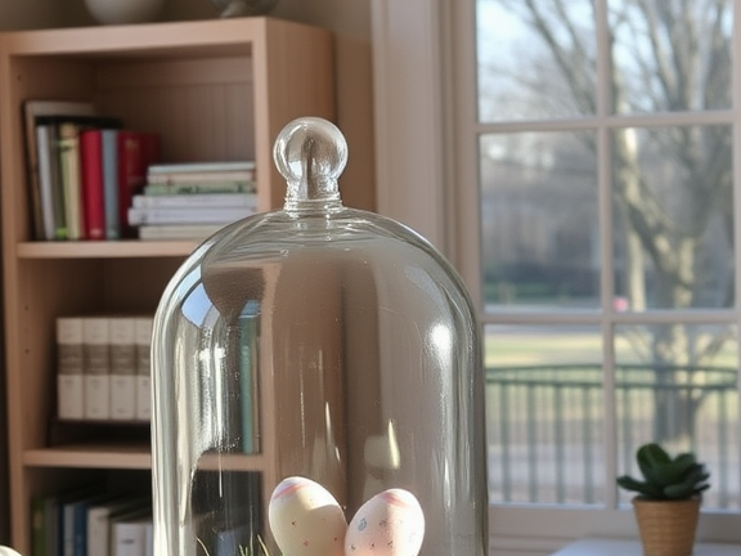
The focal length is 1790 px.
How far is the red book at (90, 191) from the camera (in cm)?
347.7
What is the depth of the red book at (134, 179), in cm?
351.2
